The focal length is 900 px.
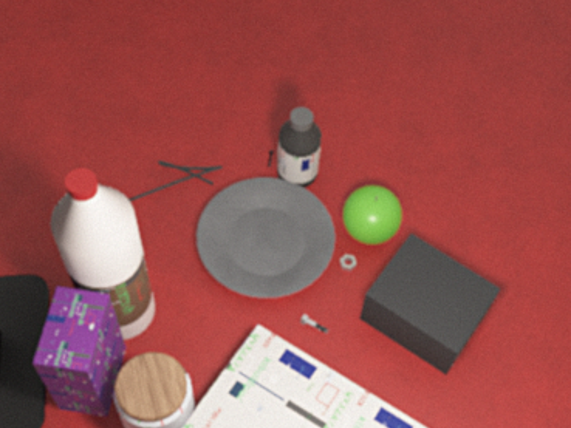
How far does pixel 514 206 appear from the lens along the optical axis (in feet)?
4.25

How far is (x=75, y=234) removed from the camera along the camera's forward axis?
96.0 cm

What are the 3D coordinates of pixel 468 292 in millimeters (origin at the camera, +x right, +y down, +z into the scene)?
(233, 101, 1135)

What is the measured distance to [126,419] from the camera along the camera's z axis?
1028mm

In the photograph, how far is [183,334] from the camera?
1.18m

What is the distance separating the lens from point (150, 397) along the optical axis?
1.02 metres

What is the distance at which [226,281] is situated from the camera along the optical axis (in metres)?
1.20

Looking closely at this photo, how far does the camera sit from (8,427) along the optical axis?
1.10 m

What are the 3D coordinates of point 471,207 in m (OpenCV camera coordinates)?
(0.269, -0.009, 1.292)

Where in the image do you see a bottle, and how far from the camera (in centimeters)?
(299, 149), 121.6 centimeters

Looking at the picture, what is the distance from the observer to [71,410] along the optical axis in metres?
1.12

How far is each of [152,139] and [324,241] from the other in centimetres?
29.9
